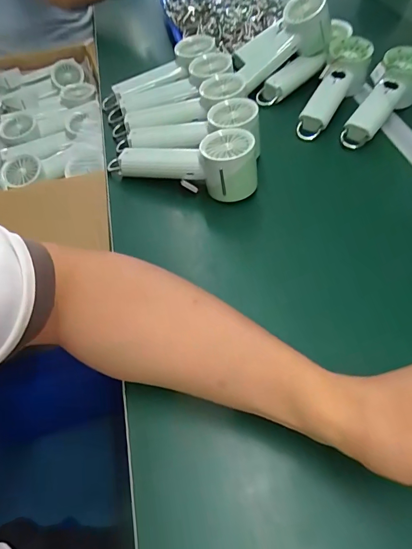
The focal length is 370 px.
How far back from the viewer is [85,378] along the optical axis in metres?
0.947

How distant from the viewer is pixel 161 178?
469 millimetres

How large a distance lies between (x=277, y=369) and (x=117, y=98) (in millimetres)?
488

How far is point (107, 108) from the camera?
22.89 inches

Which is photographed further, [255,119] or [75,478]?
[75,478]

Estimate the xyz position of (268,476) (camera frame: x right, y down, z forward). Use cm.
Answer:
(4.6, 15.0, 27.8)

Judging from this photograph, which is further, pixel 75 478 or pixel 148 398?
pixel 75 478

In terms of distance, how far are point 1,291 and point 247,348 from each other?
6.81 inches

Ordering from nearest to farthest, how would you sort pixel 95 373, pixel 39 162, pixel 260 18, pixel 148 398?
pixel 148 398
pixel 39 162
pixel 260 18
pixel 95 373

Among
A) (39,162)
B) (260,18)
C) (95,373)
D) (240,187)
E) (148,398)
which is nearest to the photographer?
(148,398)

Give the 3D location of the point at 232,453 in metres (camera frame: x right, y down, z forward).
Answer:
(0.020, 0.136, 0.284)

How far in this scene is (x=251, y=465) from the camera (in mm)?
281

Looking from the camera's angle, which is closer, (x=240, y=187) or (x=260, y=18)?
(x=240, y=187)

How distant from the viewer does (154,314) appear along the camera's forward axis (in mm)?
283

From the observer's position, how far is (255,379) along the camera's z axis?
0.843 ft

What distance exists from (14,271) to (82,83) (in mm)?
544

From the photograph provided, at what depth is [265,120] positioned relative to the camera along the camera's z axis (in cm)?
55.2

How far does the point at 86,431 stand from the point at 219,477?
84.2 cm

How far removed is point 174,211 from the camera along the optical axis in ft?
1.534

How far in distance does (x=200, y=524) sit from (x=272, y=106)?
0.554m

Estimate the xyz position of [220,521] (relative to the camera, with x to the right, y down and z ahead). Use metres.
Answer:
(0.010, 0.177, 0.267)

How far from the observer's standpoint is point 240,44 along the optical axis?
2.037 feet

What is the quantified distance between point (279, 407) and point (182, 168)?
0.302m
